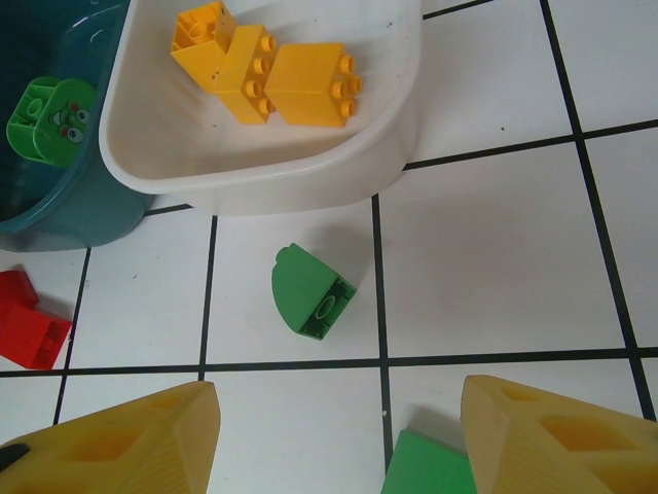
In this shot, which object is farther from the gripper's fingertips, the dark teal plastic tub at (71, 222) or the green round-topped brick at (313, 291)? -> the dark teal plastic tub
In this gripper-camera shot, is the white plastic tub at (307, 185) positioned more than 15cm from the fingertips, measured point to point? -> no
